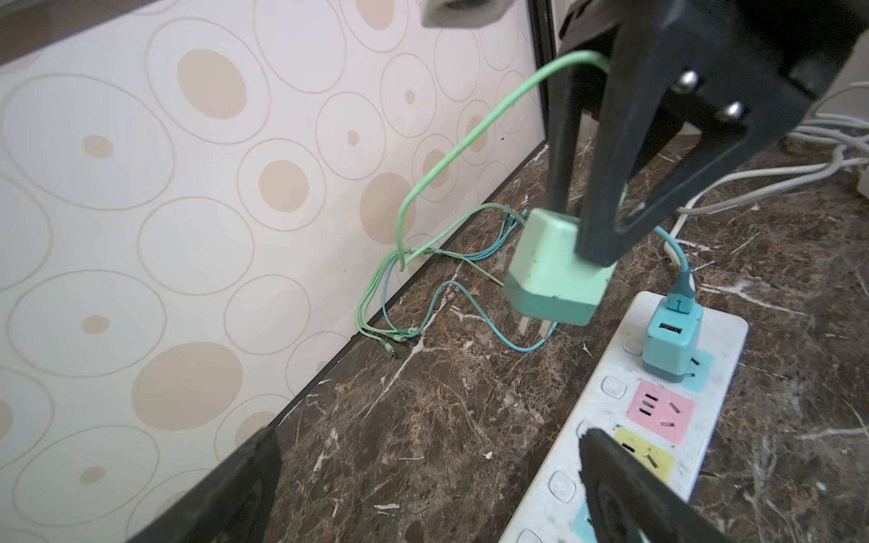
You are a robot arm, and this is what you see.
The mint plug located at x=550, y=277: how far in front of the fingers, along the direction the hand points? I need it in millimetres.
58 mm
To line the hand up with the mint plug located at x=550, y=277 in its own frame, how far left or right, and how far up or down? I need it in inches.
right: 2.2 in, then up: 1.0 in
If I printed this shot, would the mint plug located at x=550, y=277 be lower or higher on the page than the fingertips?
higher
